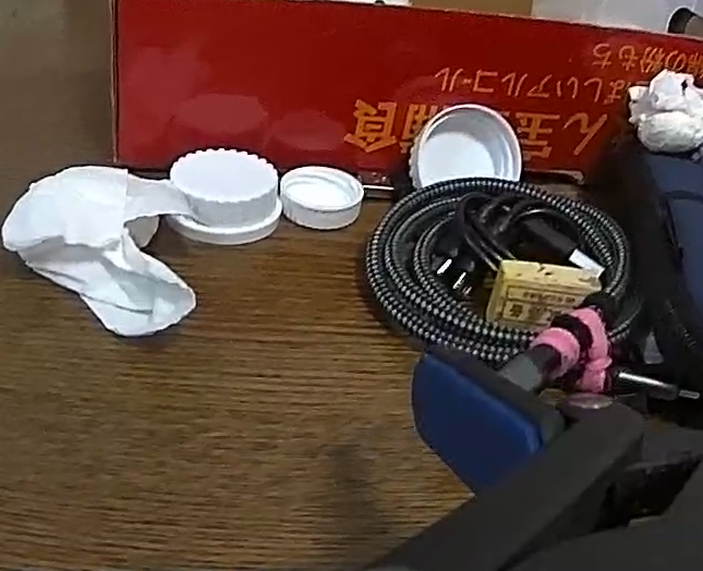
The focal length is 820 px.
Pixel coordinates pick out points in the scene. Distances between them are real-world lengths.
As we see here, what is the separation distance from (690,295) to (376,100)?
0.460 feet

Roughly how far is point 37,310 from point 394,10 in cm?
15.8

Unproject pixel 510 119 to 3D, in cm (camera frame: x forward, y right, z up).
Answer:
(31.2, 6.4, 6.3)

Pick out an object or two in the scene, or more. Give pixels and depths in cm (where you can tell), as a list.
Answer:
- red cardboard box [380, 88]: 29.5 cm
- coiled braided cable [436, 257]
- crumpled white tissue [102, 252]: 22.8 cm

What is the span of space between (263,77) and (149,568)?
0.181 metres

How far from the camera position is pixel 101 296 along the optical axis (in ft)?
0.752

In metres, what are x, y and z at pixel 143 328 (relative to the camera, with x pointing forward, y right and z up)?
(0.223, -0.058, -0.013)

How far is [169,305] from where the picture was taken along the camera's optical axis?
22.4 cm

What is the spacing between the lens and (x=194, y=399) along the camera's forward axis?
0.697 feet

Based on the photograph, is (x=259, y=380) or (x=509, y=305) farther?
(x=509, y=305)

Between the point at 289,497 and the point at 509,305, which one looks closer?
the point at 289,497

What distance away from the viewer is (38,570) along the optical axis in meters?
0.160

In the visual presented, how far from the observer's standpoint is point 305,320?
0.810 ft

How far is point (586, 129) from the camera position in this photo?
0.321 m

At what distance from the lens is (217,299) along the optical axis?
0.819ft

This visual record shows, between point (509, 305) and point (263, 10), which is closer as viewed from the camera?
point (509, 305)

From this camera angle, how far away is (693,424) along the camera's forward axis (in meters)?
0.225

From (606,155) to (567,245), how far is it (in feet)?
0.275
